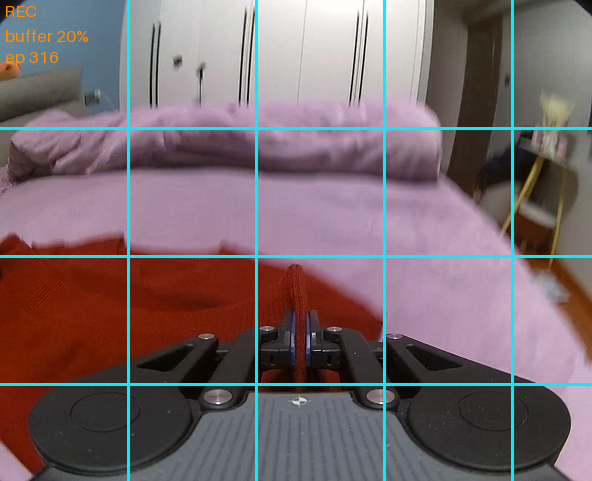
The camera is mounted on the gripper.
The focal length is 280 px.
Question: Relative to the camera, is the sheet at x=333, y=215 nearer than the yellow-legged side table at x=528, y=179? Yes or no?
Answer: yes

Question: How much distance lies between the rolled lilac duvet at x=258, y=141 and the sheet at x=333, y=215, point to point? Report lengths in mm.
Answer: around 297 millimeters

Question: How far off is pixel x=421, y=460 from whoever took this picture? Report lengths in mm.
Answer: around 35 millimeters

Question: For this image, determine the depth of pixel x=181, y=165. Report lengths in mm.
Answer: around 693 millimeters

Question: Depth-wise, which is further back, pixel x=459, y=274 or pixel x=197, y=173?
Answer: pixel x=197, y=173

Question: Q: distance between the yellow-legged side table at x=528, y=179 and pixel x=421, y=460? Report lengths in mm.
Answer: around 1939 millimeters

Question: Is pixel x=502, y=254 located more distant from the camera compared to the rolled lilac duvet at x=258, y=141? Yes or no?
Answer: no

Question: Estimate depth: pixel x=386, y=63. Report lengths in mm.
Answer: around 1517 millimeters

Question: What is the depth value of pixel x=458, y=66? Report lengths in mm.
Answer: around 2533 millimeters

